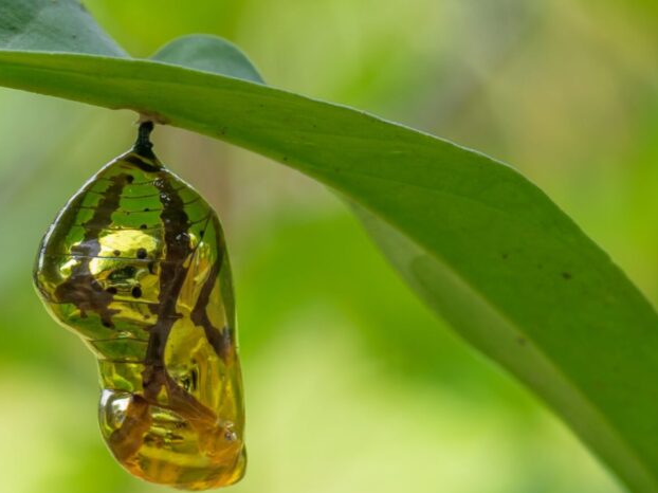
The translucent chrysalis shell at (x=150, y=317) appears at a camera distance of 110 millimetres.
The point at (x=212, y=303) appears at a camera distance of 112 millimetres.
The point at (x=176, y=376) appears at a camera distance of 114 millimetres.
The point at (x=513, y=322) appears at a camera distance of 107 millimetres.
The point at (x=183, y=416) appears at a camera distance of 115 millimetres.
